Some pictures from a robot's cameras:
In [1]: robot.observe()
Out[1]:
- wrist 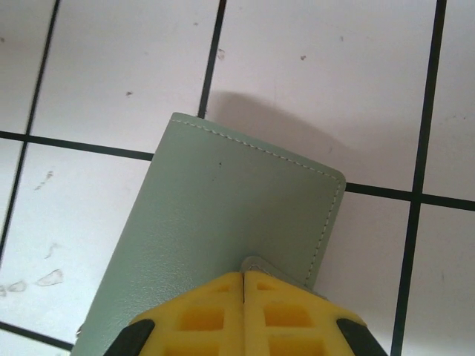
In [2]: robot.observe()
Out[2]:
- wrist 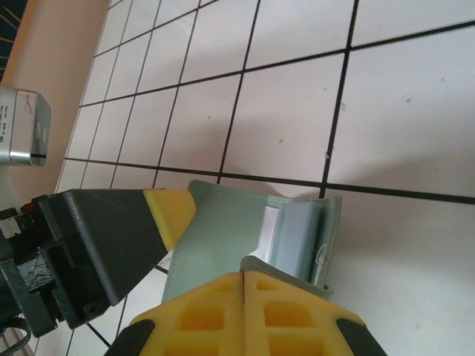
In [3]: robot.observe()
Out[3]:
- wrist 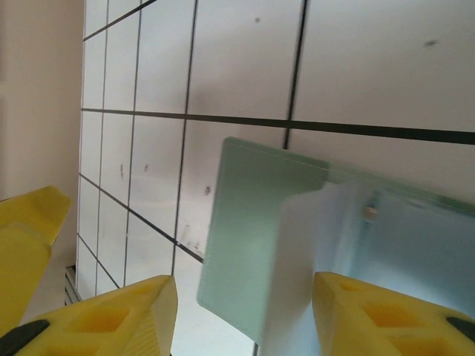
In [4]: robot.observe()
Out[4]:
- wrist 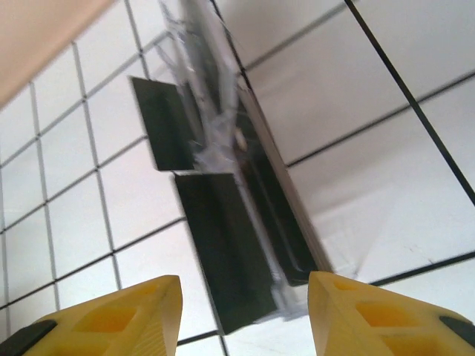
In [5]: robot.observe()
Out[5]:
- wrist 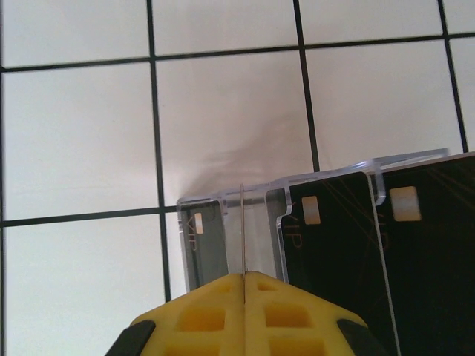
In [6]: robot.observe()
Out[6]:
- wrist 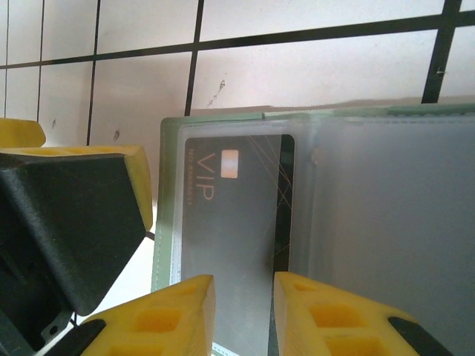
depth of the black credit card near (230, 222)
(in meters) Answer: 0.123
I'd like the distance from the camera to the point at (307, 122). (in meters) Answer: 0.103
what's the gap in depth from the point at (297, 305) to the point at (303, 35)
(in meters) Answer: 0.037
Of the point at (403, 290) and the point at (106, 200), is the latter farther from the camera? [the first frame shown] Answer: yes
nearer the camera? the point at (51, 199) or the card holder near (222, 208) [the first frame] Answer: card holder near (222, 208)
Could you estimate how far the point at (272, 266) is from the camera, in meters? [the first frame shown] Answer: 0.103
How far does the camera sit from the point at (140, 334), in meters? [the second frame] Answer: 0.058
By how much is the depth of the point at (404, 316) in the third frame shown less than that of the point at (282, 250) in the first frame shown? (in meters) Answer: 0.037
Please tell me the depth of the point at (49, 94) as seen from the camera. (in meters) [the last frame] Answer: 0.248
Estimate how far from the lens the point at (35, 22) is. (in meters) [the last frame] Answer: 0.263
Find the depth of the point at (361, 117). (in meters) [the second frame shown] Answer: 0.191
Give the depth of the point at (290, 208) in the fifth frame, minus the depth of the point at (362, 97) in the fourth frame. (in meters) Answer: -0.088
